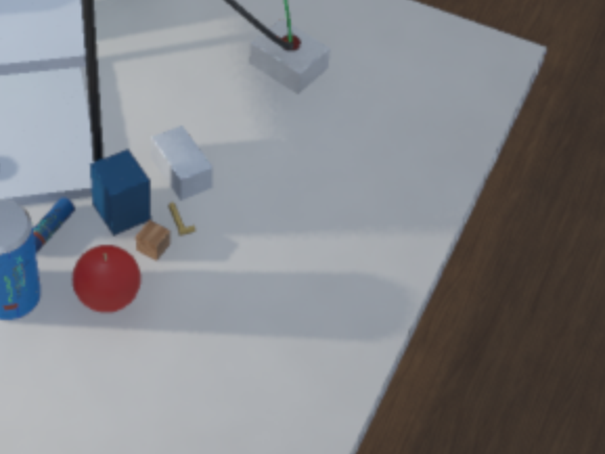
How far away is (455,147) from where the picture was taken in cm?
156.4

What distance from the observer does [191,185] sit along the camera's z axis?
1.473m

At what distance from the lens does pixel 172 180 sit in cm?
148.1

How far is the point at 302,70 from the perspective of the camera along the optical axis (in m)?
1.570

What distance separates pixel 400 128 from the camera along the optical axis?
1575 mm
